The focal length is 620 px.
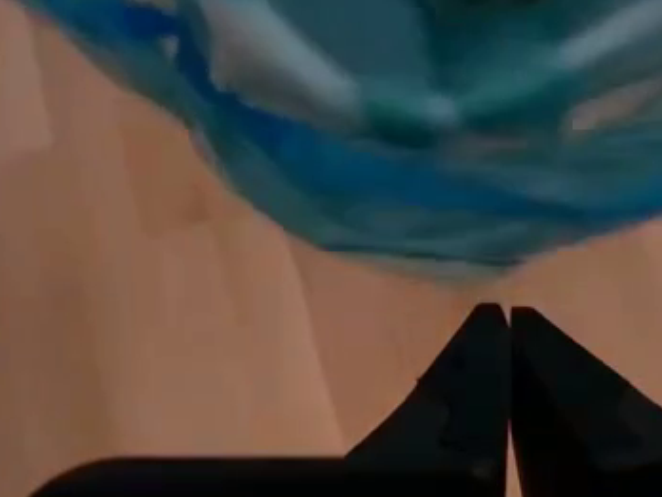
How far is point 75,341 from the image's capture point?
1.396 ft

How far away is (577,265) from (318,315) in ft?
0.547

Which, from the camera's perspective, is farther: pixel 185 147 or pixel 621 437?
pixel 185 147

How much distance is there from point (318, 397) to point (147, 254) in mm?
144

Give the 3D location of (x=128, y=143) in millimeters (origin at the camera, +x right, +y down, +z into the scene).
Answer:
(-128, -69, 428)

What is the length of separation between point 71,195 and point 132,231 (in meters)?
0.046

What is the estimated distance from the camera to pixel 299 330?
0.402 meters

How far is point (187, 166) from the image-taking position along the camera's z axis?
419mm

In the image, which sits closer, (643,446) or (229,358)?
(643,446)

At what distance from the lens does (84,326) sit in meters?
0.425

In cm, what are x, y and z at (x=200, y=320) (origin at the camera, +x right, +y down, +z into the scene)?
(-8.0, 4.6, 41.3)

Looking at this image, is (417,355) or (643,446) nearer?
(643,446)

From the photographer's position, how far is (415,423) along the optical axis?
66 mm

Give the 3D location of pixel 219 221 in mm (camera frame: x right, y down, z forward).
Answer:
(-69, -18, 416)

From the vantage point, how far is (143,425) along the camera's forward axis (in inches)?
16.12

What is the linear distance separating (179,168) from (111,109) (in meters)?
0.062

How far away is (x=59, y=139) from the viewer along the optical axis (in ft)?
1.430

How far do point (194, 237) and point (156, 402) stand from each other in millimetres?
106

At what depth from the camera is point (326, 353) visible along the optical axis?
39.7cm

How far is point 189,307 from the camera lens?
415 mm

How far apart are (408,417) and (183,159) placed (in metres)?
0.374
